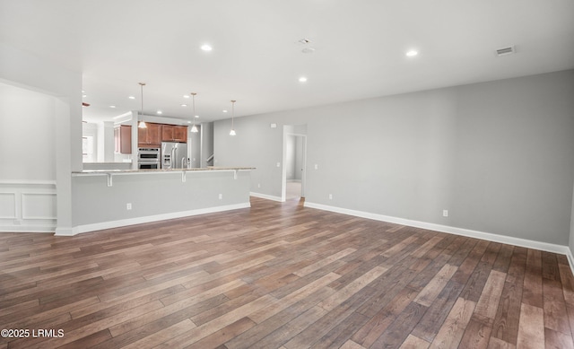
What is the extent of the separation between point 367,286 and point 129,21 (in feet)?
11.7

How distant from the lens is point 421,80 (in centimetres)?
439

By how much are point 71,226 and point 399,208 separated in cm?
584

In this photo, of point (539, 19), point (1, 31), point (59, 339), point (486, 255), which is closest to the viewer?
point (59, 339)

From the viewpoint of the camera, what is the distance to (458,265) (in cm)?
340

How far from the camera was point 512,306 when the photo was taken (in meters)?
2.47

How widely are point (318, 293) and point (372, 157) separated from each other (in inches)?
153

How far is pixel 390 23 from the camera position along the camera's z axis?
2.61 m

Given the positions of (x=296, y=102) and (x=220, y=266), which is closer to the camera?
(x=220, y=266)

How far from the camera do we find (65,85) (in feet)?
13.3

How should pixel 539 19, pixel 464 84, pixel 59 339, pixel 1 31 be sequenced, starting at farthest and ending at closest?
pixel 464 84 > pixel 1 31 > pixel 539 19 > pixel 59 339

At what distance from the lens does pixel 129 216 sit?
16.2 feet

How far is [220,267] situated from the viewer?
3137 mm

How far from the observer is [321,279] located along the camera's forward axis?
2.90 metres

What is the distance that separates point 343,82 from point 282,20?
2.26 meters

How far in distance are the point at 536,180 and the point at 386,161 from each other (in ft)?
7.68

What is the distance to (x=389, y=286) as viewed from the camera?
2777 mm

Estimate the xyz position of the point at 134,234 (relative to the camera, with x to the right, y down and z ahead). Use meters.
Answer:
(-2.49, 0.98, 4.35)

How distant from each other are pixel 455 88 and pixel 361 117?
1815mm

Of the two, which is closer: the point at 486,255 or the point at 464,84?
the point at 486,255

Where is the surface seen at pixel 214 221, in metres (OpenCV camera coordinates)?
(-1.44, 0.93, 5.35)

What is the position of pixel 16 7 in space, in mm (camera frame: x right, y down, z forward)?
(-2437, -1503, 2410)

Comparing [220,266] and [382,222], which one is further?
[382,222]
